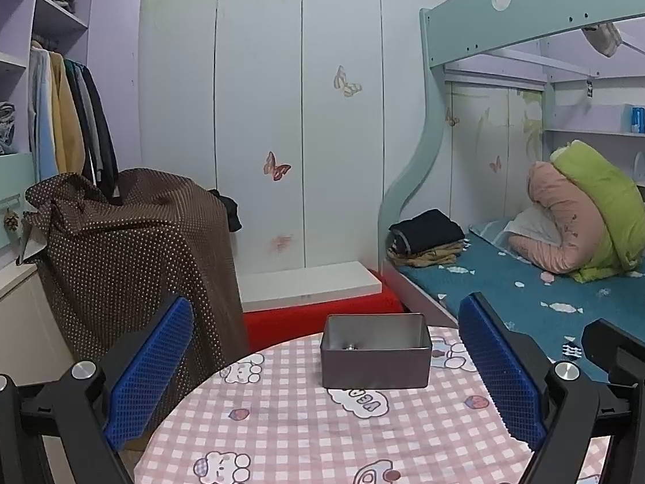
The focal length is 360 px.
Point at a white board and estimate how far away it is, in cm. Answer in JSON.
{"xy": [341, 19], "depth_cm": 157.7}
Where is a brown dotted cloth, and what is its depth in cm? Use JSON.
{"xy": [111, 262], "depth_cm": 78.6}
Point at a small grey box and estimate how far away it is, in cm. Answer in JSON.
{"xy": [366, 351], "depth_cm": 42.0}
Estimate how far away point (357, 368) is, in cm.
42.6
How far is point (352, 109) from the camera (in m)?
1.671
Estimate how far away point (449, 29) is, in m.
1.441
